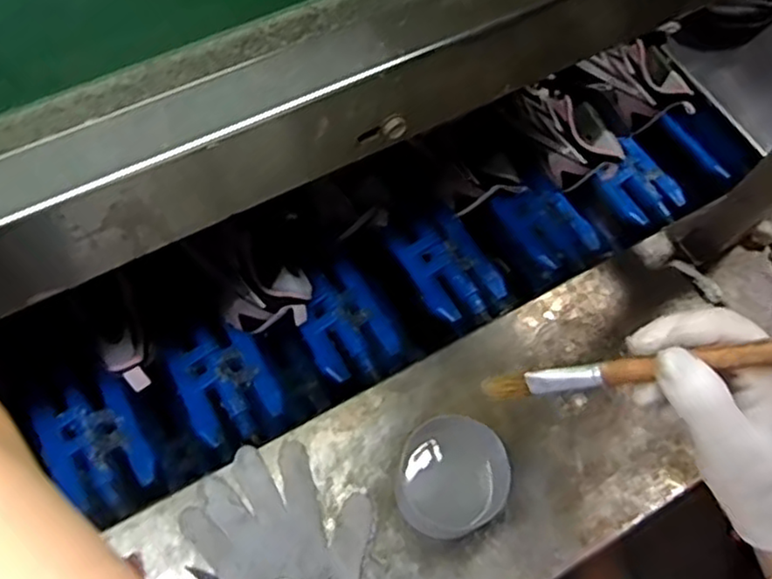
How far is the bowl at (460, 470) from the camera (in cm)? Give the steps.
Opposite edges: (453, 414), (453, 539)
True size ≈ 11.5 cm
Size in the image = 539 - 414 = 125 px
Focal length ≈ 680 px
Depth = focal length × true size / size in the image = 680 × 11.5 / 125 = 62.6 cm
